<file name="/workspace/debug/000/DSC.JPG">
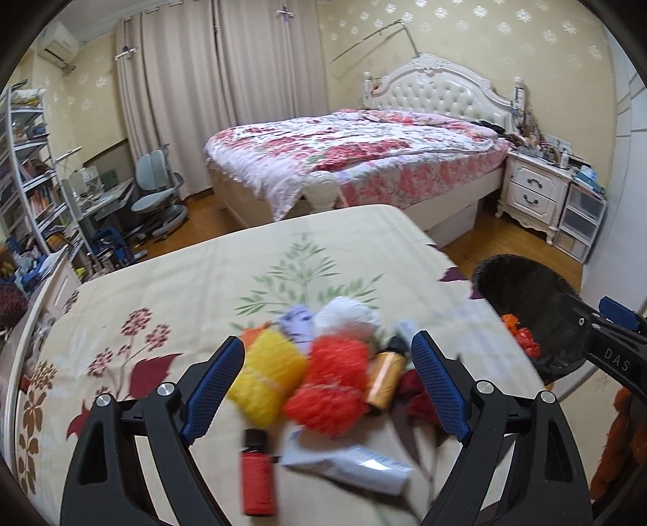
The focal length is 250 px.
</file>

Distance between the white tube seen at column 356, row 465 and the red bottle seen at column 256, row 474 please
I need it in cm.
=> Estimated: 6.9 centimetres.
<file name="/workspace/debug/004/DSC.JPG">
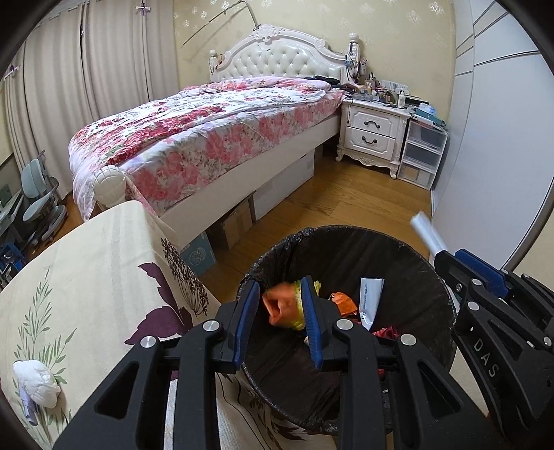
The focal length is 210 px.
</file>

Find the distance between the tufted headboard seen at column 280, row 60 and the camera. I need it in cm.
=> The depth is 163.3 centimetres.
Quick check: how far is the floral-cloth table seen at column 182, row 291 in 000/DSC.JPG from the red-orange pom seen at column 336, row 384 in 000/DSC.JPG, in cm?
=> I'd say 27.3 centimetres.
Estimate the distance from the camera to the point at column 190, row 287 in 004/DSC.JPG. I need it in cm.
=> I'd say 30.6 centimetres.
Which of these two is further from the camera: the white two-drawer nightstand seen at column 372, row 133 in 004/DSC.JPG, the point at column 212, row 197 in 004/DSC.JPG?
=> The white two-drawer nightstand seen at column 372, row 133 in 004/DSC.JPG sits farther back.
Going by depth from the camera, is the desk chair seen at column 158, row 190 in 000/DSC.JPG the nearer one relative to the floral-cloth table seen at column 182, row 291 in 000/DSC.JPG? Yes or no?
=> no
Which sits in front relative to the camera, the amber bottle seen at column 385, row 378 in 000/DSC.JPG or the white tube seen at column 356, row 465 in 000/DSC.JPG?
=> The white tube is in front.
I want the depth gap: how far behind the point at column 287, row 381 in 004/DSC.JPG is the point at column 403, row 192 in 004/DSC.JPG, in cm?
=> 118.8 centimetres.
